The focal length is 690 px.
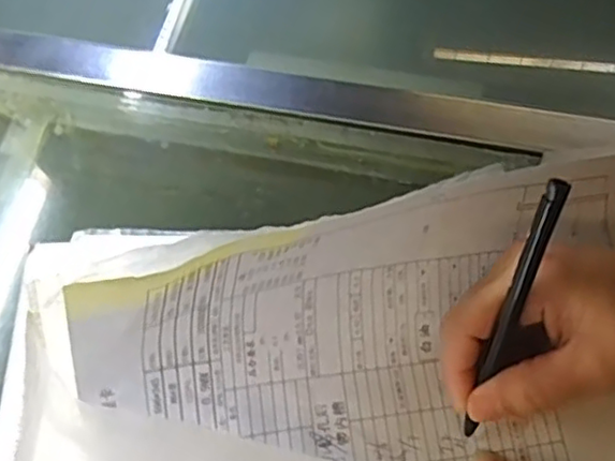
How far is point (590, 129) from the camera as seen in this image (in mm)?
405

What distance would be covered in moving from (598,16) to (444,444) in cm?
32.3

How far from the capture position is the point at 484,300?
29.6 cm

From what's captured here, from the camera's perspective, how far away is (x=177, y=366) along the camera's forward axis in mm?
323

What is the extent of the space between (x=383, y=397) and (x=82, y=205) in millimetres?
213

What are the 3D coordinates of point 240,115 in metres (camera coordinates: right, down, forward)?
(-0.041, -0.072, 0.429)

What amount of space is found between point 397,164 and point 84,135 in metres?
0.198

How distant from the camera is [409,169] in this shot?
410 mm

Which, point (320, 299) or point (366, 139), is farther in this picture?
point (366, 139)

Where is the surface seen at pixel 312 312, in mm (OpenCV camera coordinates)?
(3, 40, 334)

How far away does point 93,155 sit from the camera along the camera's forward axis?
431 mm

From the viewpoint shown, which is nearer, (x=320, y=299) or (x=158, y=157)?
(x=320, y=299)

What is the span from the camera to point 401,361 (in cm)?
34.6

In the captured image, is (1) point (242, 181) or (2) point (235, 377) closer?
(2) point (235, 377)

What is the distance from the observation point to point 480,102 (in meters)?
0.419

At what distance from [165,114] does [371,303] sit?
0.189m

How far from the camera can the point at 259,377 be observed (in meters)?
0.333

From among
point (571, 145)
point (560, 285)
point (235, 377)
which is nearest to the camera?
point (560, 285)

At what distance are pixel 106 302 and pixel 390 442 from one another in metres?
0.155

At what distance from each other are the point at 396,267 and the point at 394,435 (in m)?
0.082

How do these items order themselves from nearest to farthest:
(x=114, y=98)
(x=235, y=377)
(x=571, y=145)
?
(x=235, y=377) → (x=571, y=145) → (x=114, y=98)

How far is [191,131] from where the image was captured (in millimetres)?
430

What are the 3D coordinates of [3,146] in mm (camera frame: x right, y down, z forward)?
(-192, -53, 438)
